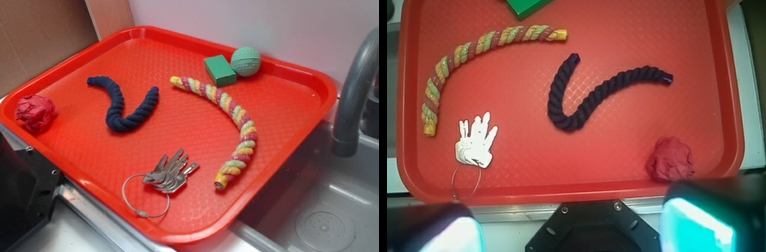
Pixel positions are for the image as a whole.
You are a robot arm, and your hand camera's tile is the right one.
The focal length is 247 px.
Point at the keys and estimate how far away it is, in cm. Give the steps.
Pixel: (477, 141)
Edge pixels: (471, 165), (480, 117)
Span in pixels = sqrt((480 - 471)^2 + (165 - 117)^2) = 49 px
Actual span: about 5.9 cm
Distance from the camera = focal length * actual span / span in pixels = 247 * 5.9 / 49 = 29.7 cm
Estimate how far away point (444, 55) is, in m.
0.31
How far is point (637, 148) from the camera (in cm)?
30.3
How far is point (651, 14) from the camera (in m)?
0.32
